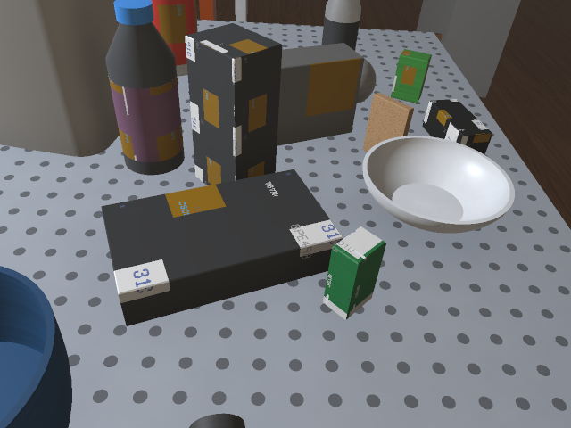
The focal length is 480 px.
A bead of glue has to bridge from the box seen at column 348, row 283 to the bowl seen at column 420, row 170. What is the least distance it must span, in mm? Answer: Around 58 mm.
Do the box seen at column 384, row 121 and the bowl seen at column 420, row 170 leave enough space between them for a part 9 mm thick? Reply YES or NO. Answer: NO.
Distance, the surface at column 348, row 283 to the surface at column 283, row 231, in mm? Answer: Around 67 mm.
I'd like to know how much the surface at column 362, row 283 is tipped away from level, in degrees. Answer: Around 90°.
